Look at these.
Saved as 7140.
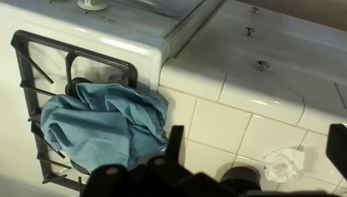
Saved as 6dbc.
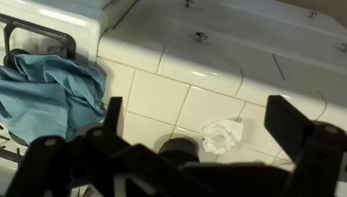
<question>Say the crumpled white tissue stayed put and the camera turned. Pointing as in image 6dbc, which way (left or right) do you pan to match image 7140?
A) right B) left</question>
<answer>B)</answer>
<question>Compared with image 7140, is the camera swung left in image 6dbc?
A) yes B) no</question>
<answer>B)</answer>
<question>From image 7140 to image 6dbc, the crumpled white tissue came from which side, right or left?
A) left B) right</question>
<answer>B)</answer>
